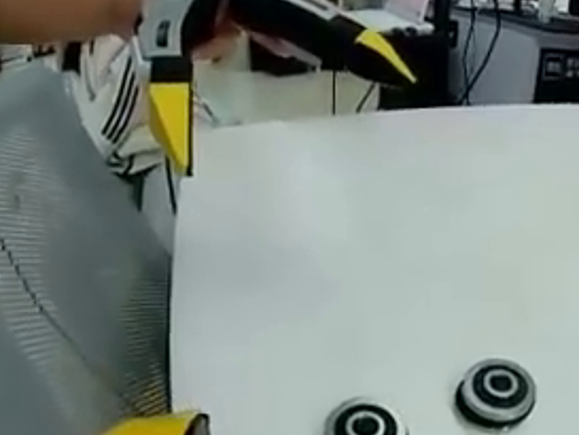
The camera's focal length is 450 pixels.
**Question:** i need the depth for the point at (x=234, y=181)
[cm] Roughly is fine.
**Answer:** approximately 48 cm

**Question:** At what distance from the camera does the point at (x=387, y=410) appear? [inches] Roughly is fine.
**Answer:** approximately 8 in

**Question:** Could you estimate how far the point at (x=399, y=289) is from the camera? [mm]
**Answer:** approximately 319 mm

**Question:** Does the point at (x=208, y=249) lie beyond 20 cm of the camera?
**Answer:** yep

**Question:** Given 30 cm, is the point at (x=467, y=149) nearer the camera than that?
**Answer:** nope

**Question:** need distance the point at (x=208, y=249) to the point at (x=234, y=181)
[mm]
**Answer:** approximately 123 mm

